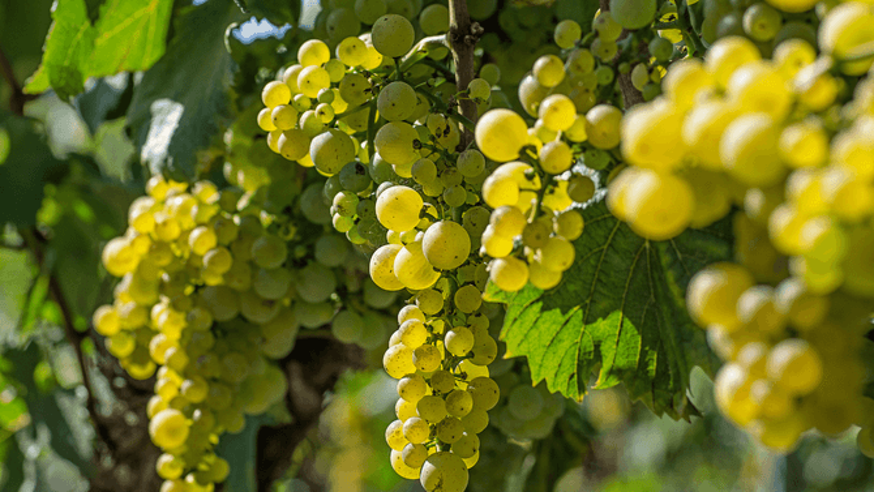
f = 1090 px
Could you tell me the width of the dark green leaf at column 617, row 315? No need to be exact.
Roughly 8 centimetres.
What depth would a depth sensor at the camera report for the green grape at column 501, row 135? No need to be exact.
29 centimetres from the camera.
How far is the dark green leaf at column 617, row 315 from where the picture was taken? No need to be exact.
I'd say 36 centimetres.
